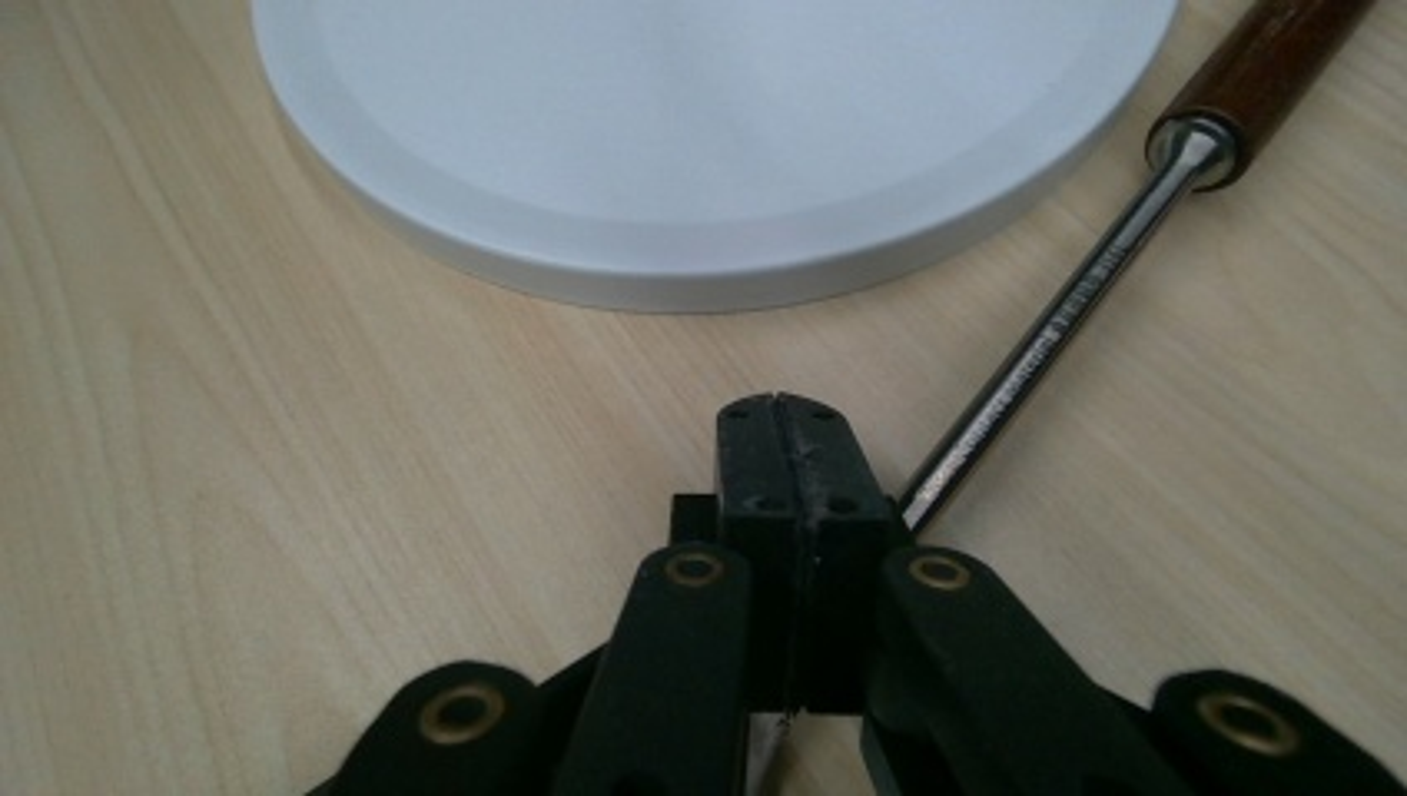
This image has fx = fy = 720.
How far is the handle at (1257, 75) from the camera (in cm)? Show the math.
Actual size ≈ 1.6 cm
Opposite edges: (1220, 47), (1292, 102)
Apparent size = √((1292 - 1220)² + (102 - 47)²) = 91 px
Distance = focal length × actual size / apparent size = 720 × 1.6 / 91 = 12.7 cm
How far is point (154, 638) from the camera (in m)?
0.119
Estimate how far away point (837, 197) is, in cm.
13.1
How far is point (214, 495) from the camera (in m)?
0.128
